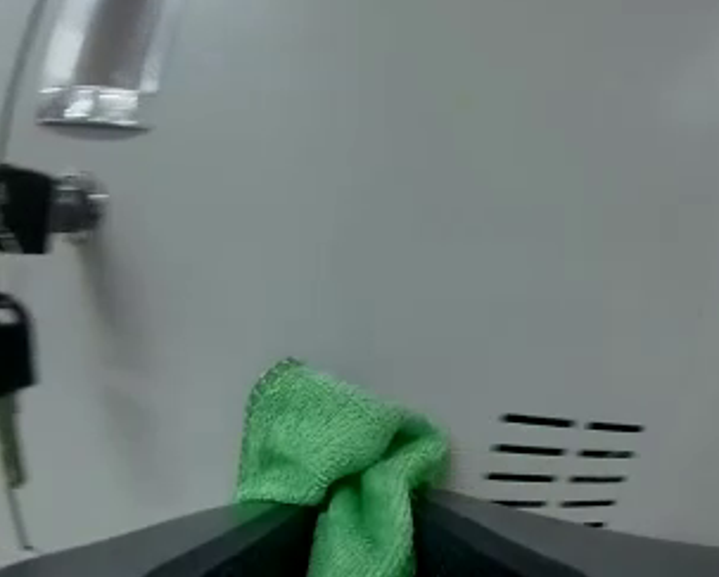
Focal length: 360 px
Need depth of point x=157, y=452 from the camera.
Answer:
About 10 cm.
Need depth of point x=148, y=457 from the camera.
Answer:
About 10 cm.
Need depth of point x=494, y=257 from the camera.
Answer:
About 11 cm.
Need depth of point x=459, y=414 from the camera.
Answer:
About 11 cm.
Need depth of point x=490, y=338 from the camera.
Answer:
About 11 cm.
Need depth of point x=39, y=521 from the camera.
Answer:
About 9 cm.
